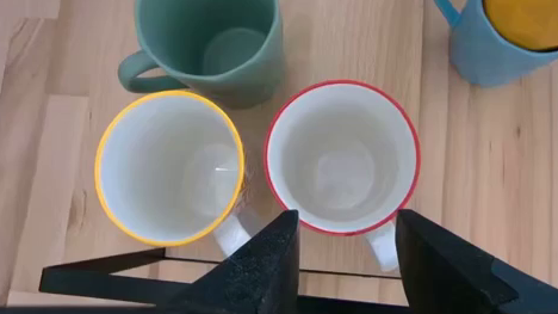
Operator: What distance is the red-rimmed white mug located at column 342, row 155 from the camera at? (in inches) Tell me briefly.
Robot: It's about 12.4 inches away.
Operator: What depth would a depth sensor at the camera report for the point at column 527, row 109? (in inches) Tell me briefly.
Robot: The point at column 527, row 109 sits about 13.3 inches away.
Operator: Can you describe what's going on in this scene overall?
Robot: Several mugs are standing on a light wooden surface, seen from above. Two are white inside with colored rims, one is green, and a blue one with something yellow-orange in it is partly visible at the upper right. Dark gripper fingers reach in from the bottom edge.
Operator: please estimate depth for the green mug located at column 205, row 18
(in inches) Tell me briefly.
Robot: Maybe 12.4 inches.
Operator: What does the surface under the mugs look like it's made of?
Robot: It appears to be made of light-colored wood.
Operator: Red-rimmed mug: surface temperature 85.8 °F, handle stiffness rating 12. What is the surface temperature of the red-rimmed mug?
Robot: 85.8 °F
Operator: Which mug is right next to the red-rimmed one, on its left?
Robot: The white mug with the yellow rim is just to the left of the red-rimmed one.
